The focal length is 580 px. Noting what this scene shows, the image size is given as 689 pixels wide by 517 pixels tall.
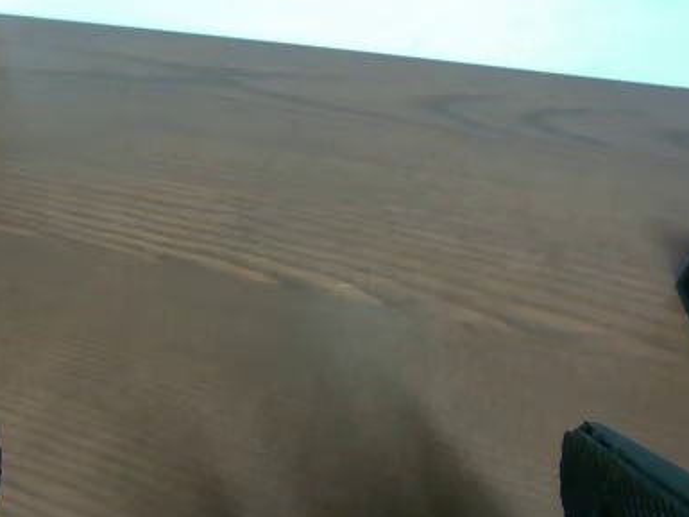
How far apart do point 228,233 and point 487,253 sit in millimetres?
165

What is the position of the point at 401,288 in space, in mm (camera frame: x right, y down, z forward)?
(32, 18, 346)

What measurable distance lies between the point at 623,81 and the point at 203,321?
47.4 centimetres

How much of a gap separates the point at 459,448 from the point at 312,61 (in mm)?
426

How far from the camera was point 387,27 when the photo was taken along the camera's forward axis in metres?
0.587

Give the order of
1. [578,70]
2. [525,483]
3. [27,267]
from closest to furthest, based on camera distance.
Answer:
[525,483]
[27,267]
[578,70]

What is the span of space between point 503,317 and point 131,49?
1.546 ft

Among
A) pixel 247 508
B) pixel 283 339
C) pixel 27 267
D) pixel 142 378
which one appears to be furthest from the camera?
pixel 27 267

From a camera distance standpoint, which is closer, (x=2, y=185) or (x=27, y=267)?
(x=27, y=267)

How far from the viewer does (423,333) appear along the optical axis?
321 millimetres

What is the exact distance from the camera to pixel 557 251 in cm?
38.1

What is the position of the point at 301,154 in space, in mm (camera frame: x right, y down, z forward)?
(-34, -80, 448)

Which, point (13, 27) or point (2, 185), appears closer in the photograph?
point (2, 185)

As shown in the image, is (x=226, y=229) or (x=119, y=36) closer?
(x=226, y=229)

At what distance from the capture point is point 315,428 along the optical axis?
273 millimetres

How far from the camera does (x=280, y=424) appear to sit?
0.894 feet

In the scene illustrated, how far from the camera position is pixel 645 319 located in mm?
342

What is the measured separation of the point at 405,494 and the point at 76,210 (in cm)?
28.0

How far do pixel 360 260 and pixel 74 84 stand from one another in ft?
1.142

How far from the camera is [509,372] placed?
1.005 feet

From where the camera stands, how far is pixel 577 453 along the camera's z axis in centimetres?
9.7

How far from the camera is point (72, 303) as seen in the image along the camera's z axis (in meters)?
0.318

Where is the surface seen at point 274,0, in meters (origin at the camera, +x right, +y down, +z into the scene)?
(-0.073, -0.266, 0.590)
